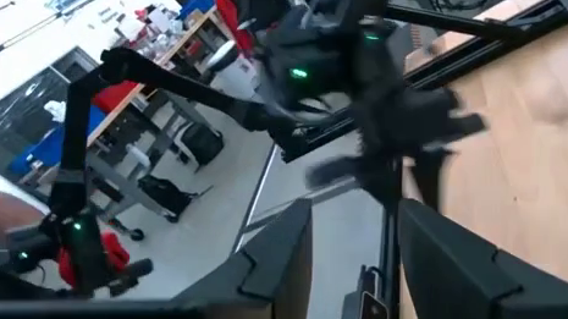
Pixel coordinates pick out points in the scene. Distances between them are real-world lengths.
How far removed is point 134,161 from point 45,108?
7.351 feet

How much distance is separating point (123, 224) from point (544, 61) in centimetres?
406.2

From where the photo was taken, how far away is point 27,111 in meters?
5.115

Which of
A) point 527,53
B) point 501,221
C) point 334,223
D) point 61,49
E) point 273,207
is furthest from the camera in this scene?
point 61,49

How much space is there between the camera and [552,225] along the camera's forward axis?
35.8 centimetres

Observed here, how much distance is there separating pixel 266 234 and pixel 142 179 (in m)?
3.672

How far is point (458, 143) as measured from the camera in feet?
1.743

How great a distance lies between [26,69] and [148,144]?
230.4 centimetres

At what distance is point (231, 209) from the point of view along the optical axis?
296.6 cm

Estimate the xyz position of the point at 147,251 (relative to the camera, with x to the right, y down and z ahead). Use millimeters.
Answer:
(-1158, 781, 3538)

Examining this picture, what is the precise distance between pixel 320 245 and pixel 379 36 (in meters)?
1.716

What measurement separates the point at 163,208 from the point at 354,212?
210.5 centimetres

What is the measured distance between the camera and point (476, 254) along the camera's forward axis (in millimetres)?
70

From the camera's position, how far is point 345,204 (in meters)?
2.070

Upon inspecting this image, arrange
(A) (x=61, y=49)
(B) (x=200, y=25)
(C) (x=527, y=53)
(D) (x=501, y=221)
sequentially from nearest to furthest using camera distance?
(D) (x=501, y=221) < (C) (x=527, y=53) < (B) (x=200, y=25) < (A) (x=61, y=49)

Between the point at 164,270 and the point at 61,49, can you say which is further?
the point at 61,49

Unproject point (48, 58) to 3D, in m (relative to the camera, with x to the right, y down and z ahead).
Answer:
(-2.891, -1.255, 5.137)

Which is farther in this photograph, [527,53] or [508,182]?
[527,53]

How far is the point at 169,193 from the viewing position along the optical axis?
11.781 ft

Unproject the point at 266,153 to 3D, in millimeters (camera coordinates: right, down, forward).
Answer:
(-131, -52, 3258)

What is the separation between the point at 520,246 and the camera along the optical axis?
369mm

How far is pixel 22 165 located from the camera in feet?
16.870
